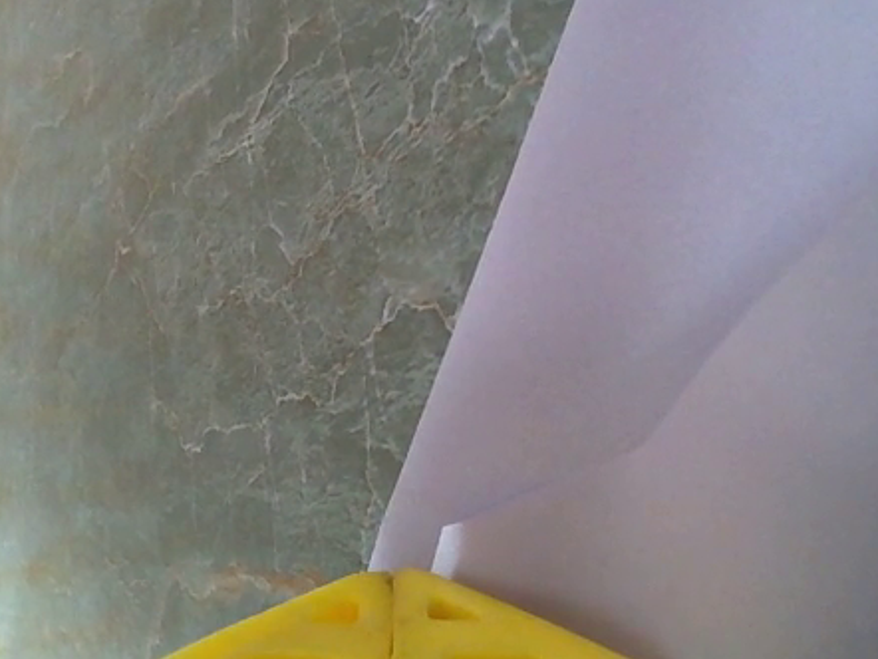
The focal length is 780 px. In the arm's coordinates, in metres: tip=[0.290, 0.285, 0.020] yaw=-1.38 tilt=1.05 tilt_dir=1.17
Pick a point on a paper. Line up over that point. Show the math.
Paper: pixel (791, 245)
Where the gripper would land: (462, 597)
Offset right in the picture ≈ 0.043 m
Offset up in the picture ≈ 0.040 m
Picture right, in the arm's axes = (cos(yaw), sin(yaw)) = (cos(-1.38), sin(-1.38)) = (0.190, -0.982)
Picture up, in the arm's axes = (-sin(yaw), cos(yaw)) = (0.982, 0.190)
Move = offset right × picture right + offset up × picture up = 0.043 × (0.190, -0.982) + 0.040 × (0.982, 0.190) = (0.047, -0.035) m
New position = tip + move = (0.290, 0.285) + (0.047, -0.035) = (0.337, 0.250) m
Length of the move = √(0.047² + (-0.035)²) = 0.059 m
Lined up to begin with (within 0.02 m)? 0.059 ≥ 0.02, so no
